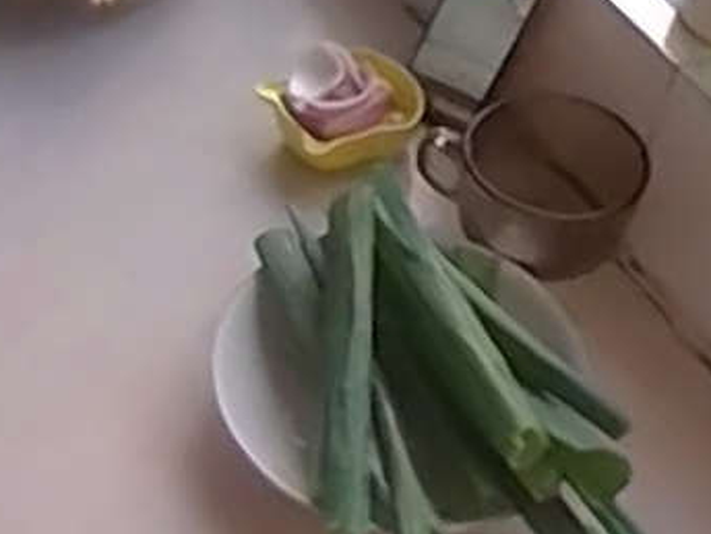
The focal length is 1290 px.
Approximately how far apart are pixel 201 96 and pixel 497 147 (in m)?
0.208

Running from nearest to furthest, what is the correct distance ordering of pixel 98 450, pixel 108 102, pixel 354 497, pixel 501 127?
pixel 354 497
pixel 98 450
pixel 501 127
pixel 108 102

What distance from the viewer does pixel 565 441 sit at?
627 mm

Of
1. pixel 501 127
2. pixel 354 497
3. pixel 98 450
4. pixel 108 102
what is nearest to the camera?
pixel 354 497

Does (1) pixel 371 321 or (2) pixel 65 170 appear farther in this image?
(2) pixel 65 170

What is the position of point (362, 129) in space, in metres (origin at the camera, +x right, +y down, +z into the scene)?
(0.004, -0.088, 0.825)

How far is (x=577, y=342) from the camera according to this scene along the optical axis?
73.8 cm

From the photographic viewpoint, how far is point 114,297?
0.786m

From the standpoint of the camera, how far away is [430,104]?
85.9 centimetres

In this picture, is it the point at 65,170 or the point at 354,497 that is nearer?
the point at 354,497

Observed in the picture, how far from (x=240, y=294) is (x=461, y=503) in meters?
0.171

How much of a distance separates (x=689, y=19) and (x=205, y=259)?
0.314 meters

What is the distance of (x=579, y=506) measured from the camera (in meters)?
0.638

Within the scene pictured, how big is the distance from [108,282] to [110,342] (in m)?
0.047

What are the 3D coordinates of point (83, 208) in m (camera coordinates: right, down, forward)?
(-0.178, -0.039, 0.832)

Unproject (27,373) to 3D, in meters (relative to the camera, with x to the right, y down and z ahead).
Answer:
(-0.192, 0.063, 0.741)

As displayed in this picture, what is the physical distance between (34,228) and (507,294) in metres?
0.306

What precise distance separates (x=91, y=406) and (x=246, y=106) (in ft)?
0.781

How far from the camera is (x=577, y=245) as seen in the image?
77.4 cm

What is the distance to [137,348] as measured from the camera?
29.86 inches

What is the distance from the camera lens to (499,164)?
81.3cm

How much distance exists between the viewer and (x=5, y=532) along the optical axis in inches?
25.81

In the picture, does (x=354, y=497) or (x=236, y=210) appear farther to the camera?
(x=236, y=210)
